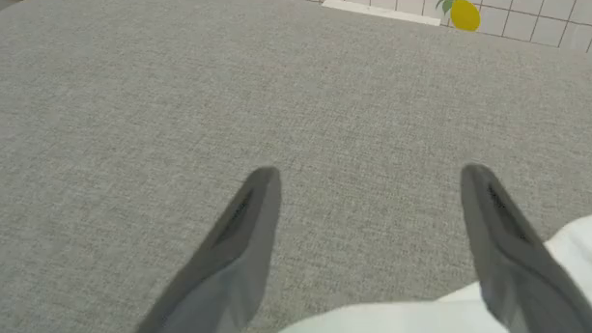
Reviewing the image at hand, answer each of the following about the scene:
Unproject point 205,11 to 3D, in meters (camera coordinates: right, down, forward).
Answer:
(-0.068, -0.118, 0.366)

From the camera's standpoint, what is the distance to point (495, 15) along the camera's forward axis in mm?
796

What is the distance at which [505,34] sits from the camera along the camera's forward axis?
809 mm

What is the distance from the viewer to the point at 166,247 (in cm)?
19.2

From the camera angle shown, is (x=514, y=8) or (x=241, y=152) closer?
(x=241, y=152)

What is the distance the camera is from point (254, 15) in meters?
0.358

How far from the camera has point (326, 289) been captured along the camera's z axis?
172mm

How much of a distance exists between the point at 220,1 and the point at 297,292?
28.2 centimetres

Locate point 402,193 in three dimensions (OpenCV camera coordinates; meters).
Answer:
(0.046, 0.012, 0.206)

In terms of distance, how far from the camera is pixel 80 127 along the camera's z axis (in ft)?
0.831

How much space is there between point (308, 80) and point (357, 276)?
5.44 inches

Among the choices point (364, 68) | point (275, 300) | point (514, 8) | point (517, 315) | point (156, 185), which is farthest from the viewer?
point (514, 8)

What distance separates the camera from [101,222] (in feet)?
0.667

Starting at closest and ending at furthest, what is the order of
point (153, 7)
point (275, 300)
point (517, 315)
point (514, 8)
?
point (517, 315)
point (275, 300)
point (153, 7)
point (514, 8)

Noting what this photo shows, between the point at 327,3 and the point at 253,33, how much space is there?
0.605 meters

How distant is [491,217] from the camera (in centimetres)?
10.3

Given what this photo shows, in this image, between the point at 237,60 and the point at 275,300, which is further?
the point at 237,60

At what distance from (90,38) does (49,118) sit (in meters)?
0.095

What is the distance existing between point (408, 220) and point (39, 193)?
6.27 inches

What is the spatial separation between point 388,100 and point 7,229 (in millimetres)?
186

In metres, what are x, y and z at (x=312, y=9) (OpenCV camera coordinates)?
(0.012, -0.123, 0.367)

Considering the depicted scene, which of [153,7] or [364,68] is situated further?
[153,7]

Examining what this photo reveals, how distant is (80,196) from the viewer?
21.6cm
